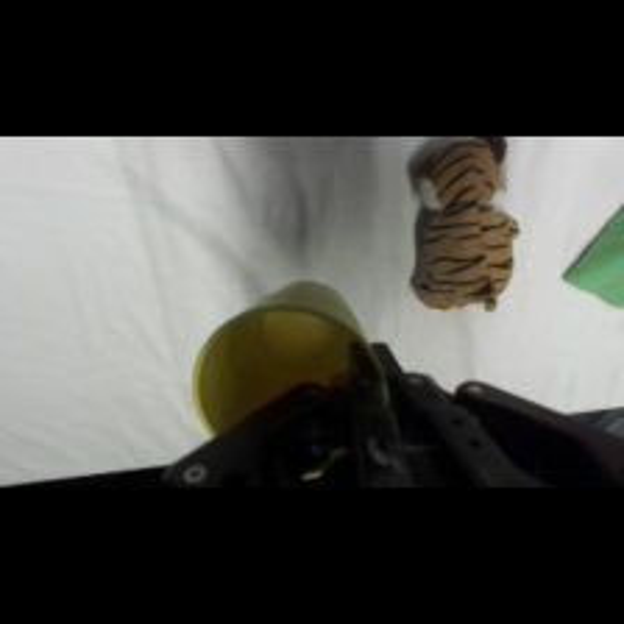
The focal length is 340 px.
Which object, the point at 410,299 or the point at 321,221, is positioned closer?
the point at 321,221

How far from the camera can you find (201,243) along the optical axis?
320 millimetres

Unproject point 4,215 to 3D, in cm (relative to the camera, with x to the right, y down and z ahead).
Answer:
(-27.9, -9.1, 30.4)

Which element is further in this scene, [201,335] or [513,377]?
[513,377]

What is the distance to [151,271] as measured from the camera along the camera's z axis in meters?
0.33

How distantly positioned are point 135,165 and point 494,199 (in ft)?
1.06

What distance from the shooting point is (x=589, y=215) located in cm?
32.5

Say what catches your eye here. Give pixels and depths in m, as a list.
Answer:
- tiger (463, 229): 0.261 m

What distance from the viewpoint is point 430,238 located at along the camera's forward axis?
0.28 metres

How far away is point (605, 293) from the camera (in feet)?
1.13

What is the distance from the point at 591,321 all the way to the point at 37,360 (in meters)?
0.61

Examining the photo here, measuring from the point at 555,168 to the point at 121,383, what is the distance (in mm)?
490

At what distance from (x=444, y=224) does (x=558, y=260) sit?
0.523ft

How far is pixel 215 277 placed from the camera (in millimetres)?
334

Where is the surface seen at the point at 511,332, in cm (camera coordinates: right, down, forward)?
(21.9, 1.9, 37.3)

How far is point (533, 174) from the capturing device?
30.7 cm

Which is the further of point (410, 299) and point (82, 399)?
point (82, 399)

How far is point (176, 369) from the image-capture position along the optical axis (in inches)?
14.77
